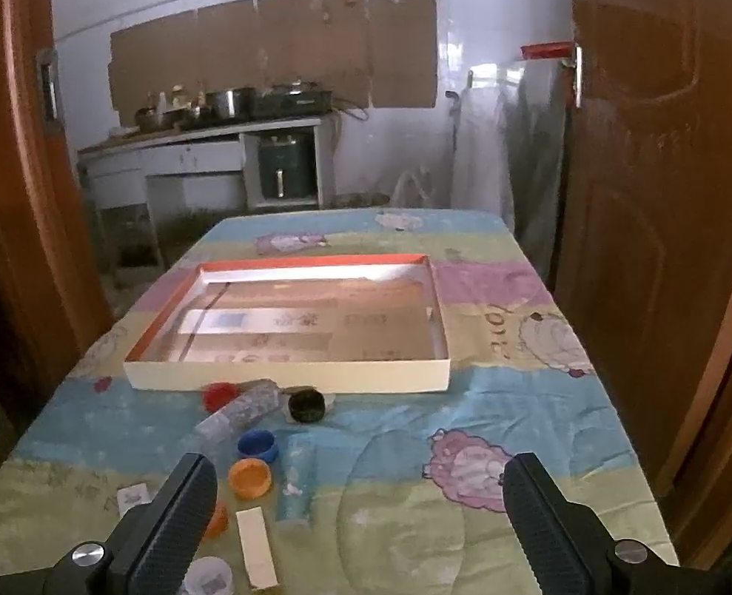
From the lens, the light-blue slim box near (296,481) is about 29.5 centimetres away.
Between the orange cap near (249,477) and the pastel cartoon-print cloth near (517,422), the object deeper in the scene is the pastel cartoon-print cloth.
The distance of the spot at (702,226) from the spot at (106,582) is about 74.9 centimetres.
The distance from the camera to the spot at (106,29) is 202.0 centimetres.
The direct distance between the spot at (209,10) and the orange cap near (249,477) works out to 249.7 centimetres.
